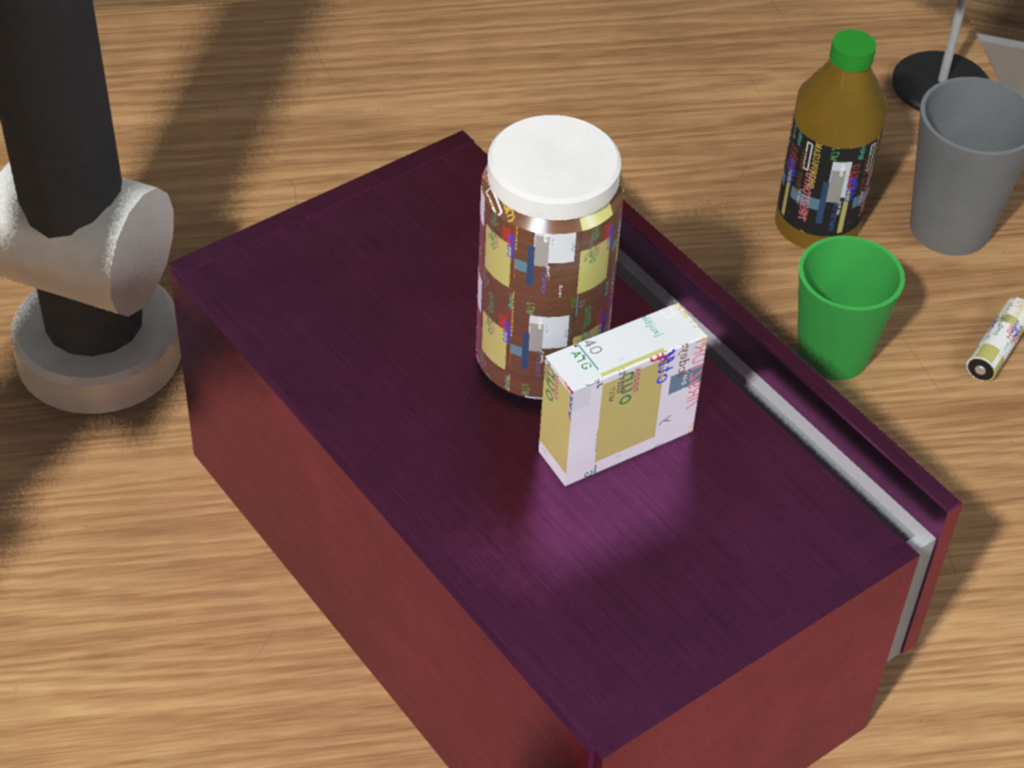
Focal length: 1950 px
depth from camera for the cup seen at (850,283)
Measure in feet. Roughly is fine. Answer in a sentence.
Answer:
I'd estimate 4 ft.
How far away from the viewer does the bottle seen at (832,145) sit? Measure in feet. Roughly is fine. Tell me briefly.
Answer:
4 ft from the camera.
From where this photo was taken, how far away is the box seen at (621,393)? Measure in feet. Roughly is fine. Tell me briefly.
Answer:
3 ft from the camera.
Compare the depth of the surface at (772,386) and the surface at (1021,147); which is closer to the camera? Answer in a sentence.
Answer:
The surface at (772,386) is closer.
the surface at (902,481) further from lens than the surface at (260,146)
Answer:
no
